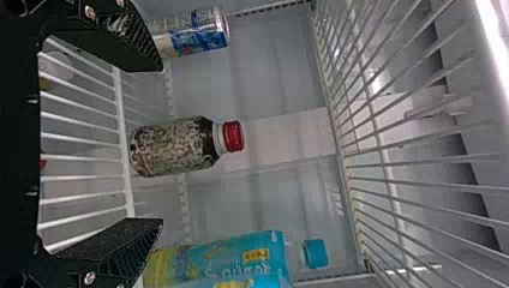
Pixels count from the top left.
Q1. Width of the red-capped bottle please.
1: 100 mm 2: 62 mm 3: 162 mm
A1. 2

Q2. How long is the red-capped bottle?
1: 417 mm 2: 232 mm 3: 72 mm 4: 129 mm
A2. 4

